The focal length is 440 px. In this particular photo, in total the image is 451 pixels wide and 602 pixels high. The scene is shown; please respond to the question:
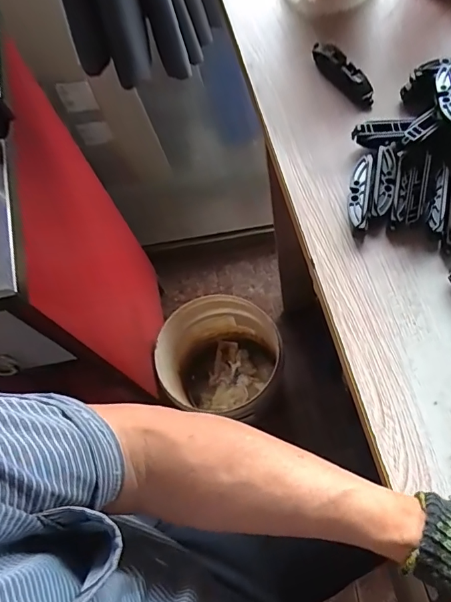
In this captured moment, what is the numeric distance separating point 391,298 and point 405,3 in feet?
1.177

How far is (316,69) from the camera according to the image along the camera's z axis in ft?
1.704

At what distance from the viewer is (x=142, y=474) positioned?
31.3 cm

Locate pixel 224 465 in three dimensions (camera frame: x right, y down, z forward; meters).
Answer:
(0.000, 0.120, 0.303)

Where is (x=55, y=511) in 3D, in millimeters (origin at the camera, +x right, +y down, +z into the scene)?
(-99, 129, 267)

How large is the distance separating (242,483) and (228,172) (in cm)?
115.8

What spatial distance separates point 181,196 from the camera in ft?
4.663

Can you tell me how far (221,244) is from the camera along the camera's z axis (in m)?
1.268

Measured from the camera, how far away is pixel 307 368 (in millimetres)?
1067

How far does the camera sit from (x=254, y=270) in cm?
128.1

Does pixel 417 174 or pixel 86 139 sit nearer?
pixel 417 174

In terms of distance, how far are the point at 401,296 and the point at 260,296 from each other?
902mm

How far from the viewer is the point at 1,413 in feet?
0.915

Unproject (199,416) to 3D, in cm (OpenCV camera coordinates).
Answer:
(-1.8, 9.4, 34.2)

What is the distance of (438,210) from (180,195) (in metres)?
1.087

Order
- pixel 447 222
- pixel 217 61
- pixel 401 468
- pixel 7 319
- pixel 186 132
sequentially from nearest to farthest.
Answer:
pixel 401 468 < pixel 447 222 < pixel 7 319 < pixel 217 61 < pixel 186 132

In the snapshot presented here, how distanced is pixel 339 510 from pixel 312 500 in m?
0.020

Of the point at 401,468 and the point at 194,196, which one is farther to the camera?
the point at 194,196

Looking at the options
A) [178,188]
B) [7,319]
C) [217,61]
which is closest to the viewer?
[7,319]

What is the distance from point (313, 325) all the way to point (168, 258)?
418 millimetres

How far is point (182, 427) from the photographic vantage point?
12.82 inches

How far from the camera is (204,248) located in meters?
1.270
